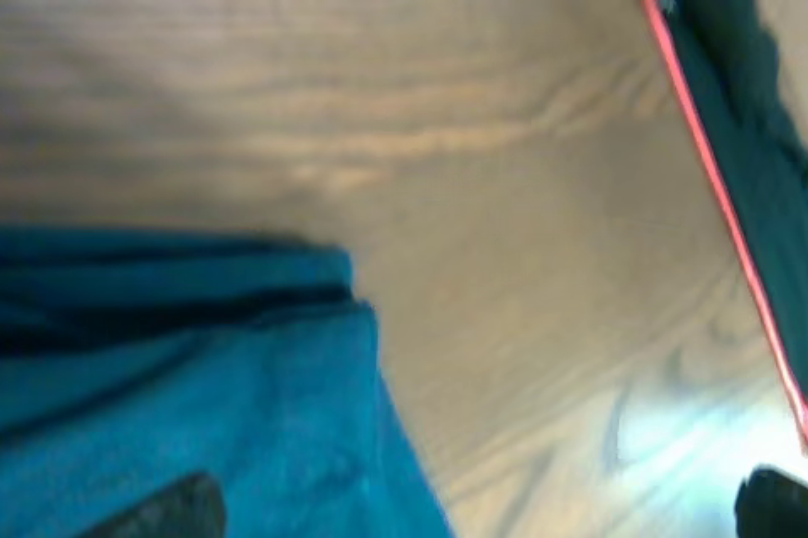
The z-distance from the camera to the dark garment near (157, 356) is 18 cm.
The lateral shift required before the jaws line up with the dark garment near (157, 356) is 11 cm left.
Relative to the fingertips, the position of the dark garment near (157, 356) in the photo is higher.
